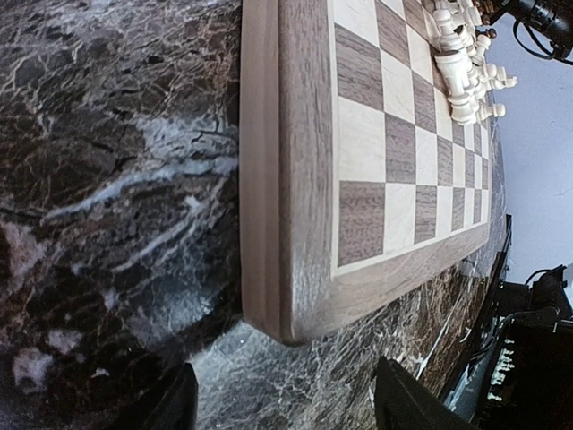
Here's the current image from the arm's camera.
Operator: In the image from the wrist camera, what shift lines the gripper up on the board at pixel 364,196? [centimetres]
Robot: right 2.9 cm / up 4.8 cm
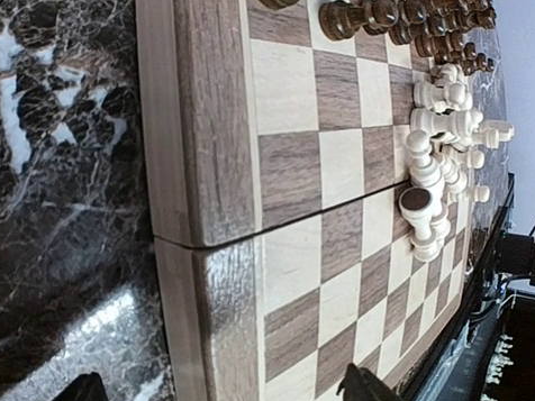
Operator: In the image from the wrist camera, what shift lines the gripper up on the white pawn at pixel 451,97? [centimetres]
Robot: right 12.4 cm / up 6.0 cm
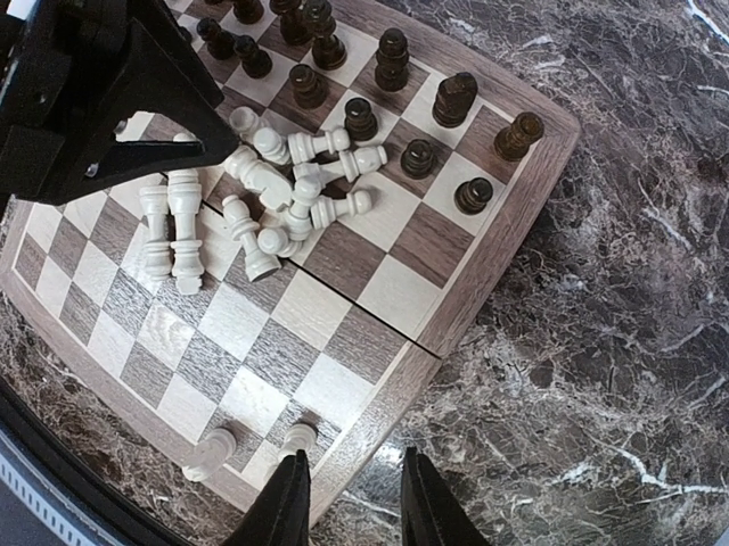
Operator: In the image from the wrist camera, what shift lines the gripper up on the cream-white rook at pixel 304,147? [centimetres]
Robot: left 2.3 cm / up 6.6 cm
